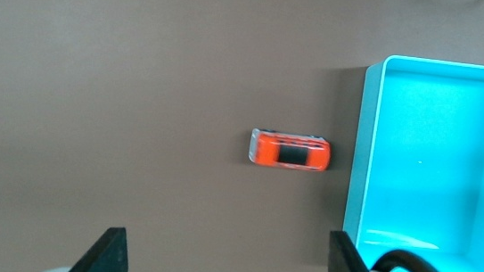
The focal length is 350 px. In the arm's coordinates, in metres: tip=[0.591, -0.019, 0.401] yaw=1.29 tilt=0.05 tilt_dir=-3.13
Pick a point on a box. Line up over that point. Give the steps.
Box: at (358, 173)
Going straight down, the gripper lands at: (248, 130)
Gap right in the picture ≈ 0.168 m
Gap up in the picture ≈ -0.063 m
Picture right, in the arm's axes = (cos(yaw), sin(yaw)) = (cos(1.29), sin(1.29)) = (0.277, 0.961)
Picture up, in the arm's axes = (-sin(yaw), cos(yaw)) = (-0.961, 0.277)
Move = gap right * picture right + gap up * picture up = 0.168 * (0.277, 0.961) + (-0.063) * (-0.961, 0.277) = (0.107, 0.144) m
New position = tip + move = (0.591, -0.019) + (0.107, 0.144) = (0.698, 0.125) m
Length of the move = sqrt(0.107^2 + 0.144^2) = 0.179 m
Already lined up (within 0.02 m)? 0.179 >= 0.02, so no
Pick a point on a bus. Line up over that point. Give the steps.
Bus: at (291, 152)
Going straight down, the gripper lands at: (248, 130)
Gap right in the picture ≈ 0.064 m
Gap up in the picture ≈ -0.028 m
Picture right, in the arm's axes = (cos(yaw), sin(yaw)) = (cos(1.29), sin(1.29)) = (0.277, 0.961)
Picture up, in the arm's axes = (-sin(yaw), cos(yaw)) = (-0.961, 0.277)
Move = gap right * picture right + gap up * picture up = 0.064 * (0.277, 0.961) + (-0.028) * (-0.961, 0.277) = (0.045, 0.054) m
New position = tip + move = (0.591, -0.019) + (0.045, 0.054) = (0.636, 0.035) m
Length of the move = sqrt(0.045^2 + 0.054^2) = 0.070 m
Already lined up (within 0.02 m)? 0.070 >= 0.02, so no
